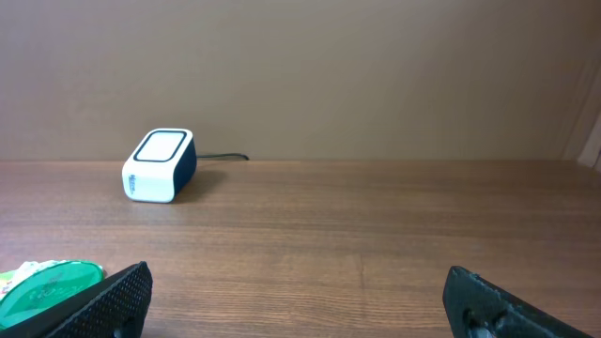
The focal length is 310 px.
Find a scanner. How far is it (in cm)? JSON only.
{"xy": [160, 164], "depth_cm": 48.2}
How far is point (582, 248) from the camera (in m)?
0.380
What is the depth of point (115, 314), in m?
0.077
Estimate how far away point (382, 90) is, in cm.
57.5
